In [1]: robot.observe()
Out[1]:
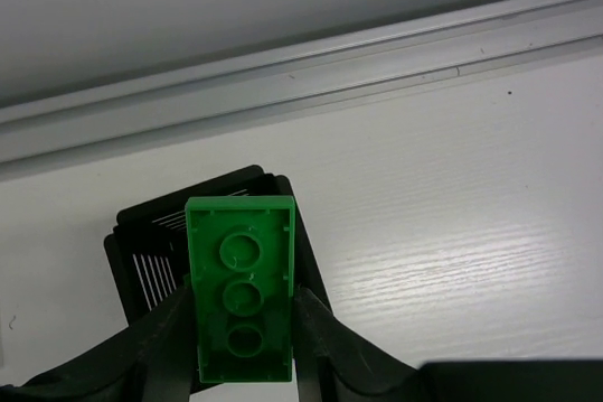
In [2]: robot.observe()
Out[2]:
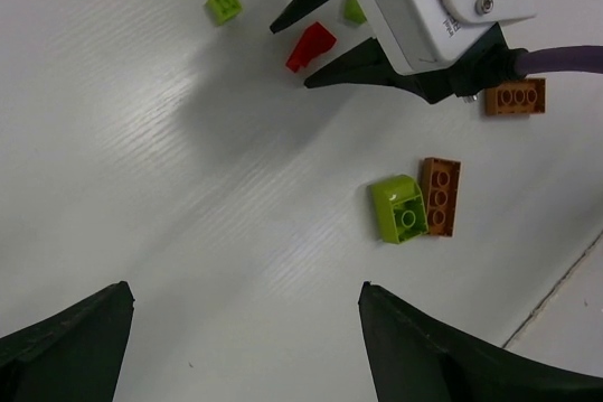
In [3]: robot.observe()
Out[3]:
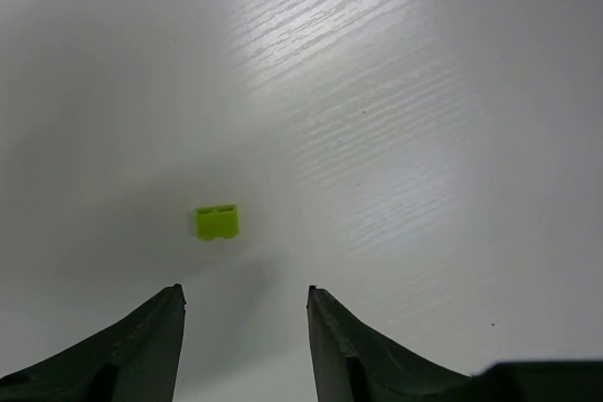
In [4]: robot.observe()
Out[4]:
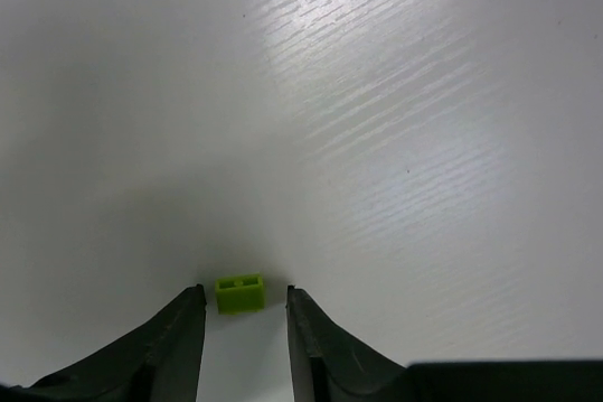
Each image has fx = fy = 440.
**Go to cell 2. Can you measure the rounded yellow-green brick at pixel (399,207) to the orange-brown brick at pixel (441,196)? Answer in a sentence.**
I get 50 millimeters.

